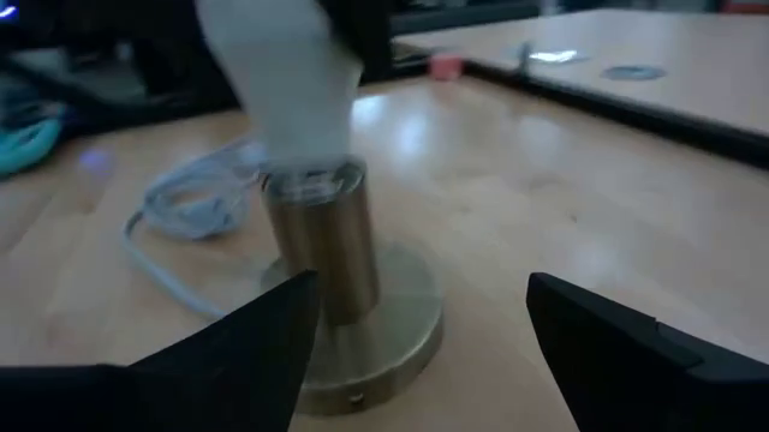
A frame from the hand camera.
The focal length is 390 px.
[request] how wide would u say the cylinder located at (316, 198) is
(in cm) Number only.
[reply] 3.6
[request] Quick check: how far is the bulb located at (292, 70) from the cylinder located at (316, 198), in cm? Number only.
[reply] 4.4
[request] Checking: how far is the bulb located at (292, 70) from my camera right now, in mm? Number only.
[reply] 131
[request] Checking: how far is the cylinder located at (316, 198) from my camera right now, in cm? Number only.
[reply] 14.0
